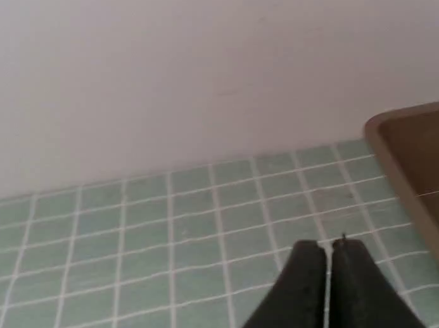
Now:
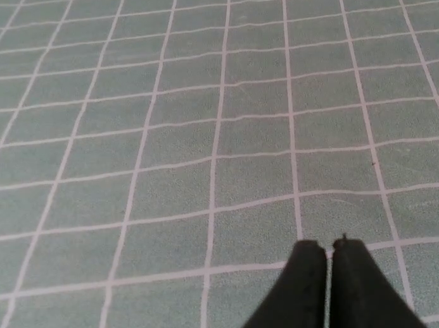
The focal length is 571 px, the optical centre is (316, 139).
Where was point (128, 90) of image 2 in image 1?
[90, 319]
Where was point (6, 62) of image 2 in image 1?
out of view
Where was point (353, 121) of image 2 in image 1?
out of view
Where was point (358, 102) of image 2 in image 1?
hidden
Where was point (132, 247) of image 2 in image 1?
out of view
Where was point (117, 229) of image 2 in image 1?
out of view
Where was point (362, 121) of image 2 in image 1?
out of view
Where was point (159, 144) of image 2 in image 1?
out of view
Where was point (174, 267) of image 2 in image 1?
out of view
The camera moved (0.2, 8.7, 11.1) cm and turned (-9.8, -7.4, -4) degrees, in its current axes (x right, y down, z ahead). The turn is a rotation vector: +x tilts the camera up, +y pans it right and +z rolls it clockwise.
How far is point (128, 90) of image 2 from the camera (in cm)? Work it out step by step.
Match in image 1: (90, 319)
Lens distortion: small
With the camera's turn undone = (90, 319) rotated by (9.8, 7.4, 4) degrees = (170, 199)
Parallax in y = 199 − 90 = 109 px
Pixels from centre = 199 − 139 = 60 px
Depth = (focal length × move down − pixels from centre × move ahead) / parallax = (571 × 8.7 − 60 × 11.1) / 109 = (4967.7 − 666) / 109 = 4301.7 / 109 = 39.5 cm
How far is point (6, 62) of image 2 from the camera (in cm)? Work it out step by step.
Match in image 1: out of view, so can't triangulate
Depth ≈ 43.6 cm
